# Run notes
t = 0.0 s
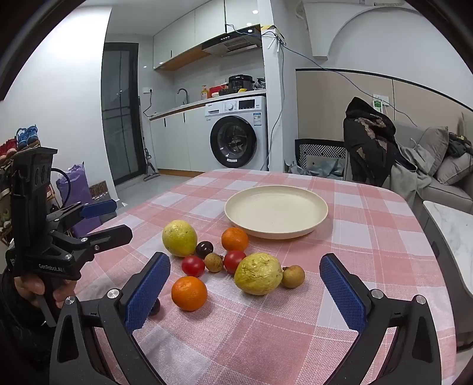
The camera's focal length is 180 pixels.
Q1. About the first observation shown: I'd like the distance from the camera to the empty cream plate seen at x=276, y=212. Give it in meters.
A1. 0.36

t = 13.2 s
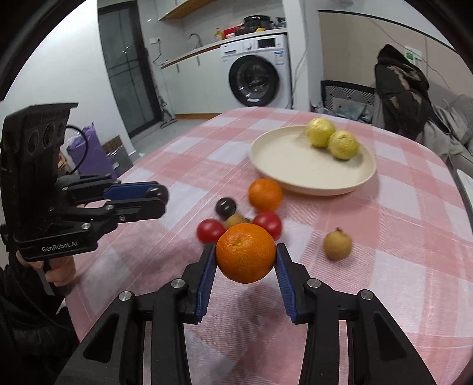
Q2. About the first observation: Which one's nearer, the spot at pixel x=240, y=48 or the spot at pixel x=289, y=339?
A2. spot at pixel x=289, y=339

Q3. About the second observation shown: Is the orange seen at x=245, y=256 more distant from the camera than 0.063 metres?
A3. Yep.

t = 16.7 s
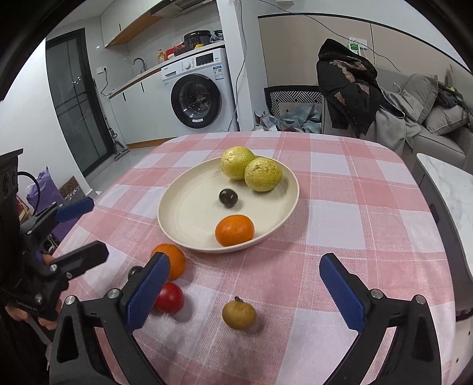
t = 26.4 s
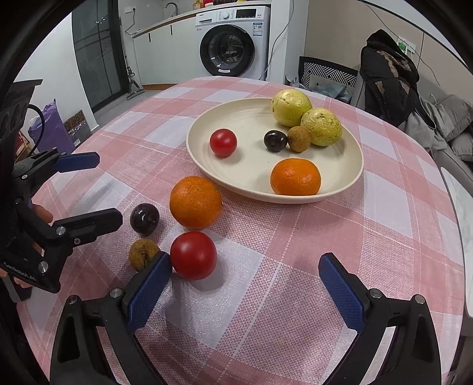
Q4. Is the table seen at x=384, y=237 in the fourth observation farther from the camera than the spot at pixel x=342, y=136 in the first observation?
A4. Nope.

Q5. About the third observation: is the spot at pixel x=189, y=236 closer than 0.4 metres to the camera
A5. Yep.

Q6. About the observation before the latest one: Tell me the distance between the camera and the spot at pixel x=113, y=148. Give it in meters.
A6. 1.99

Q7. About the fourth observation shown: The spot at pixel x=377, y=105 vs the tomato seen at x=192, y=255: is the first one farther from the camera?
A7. Yep.

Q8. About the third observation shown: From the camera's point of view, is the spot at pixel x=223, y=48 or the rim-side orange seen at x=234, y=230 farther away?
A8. spot at pixel x=223, y=48

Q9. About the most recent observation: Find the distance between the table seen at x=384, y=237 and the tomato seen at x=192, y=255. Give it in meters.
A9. 0.17

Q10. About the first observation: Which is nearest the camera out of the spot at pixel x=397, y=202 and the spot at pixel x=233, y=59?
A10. spot at pixel x=397, y=202

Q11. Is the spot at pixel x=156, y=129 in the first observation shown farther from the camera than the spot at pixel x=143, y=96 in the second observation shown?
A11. Yep.

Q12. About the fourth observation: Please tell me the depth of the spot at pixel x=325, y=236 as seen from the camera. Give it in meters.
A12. 0.14

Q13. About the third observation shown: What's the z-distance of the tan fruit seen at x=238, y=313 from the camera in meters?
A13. 0.12

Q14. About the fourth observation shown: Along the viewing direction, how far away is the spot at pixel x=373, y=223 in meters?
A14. 0.14

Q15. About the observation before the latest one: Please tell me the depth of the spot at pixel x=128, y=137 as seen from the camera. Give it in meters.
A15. 2.03

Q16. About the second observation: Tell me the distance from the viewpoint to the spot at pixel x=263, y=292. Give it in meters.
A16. 0.14

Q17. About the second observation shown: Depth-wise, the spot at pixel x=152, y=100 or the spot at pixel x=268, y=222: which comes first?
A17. spot at pixel x=268, y=222

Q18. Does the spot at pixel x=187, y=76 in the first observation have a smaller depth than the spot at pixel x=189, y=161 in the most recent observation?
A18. Nope.

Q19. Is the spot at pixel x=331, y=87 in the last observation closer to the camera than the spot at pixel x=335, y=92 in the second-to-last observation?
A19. Nope.

